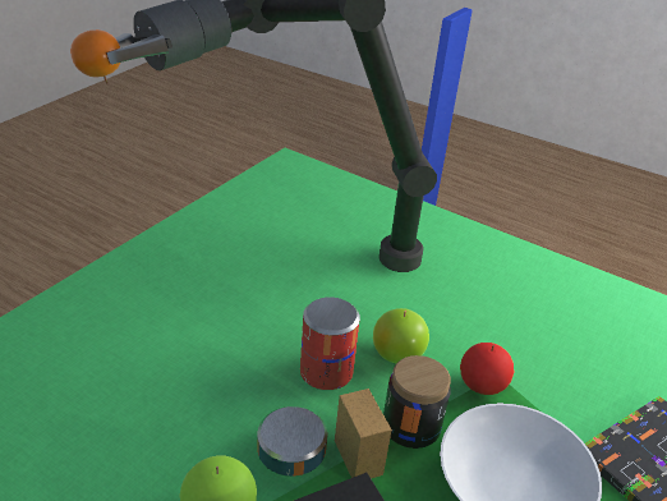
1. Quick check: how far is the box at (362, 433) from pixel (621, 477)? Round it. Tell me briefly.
About 13 in.
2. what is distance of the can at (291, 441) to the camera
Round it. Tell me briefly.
That's 33 in.
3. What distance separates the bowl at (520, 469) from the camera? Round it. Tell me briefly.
Close to 34 in.
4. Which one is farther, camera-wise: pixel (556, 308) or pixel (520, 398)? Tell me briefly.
I'd go with pixel (556, 308).
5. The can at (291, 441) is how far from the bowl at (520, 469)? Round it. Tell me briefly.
It comes to 11 in.
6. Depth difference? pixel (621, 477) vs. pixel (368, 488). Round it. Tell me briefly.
Pixel (621, 477) is farther by 5 in.
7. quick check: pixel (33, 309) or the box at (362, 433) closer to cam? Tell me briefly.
The box at (362, 433) is closer to the camera.
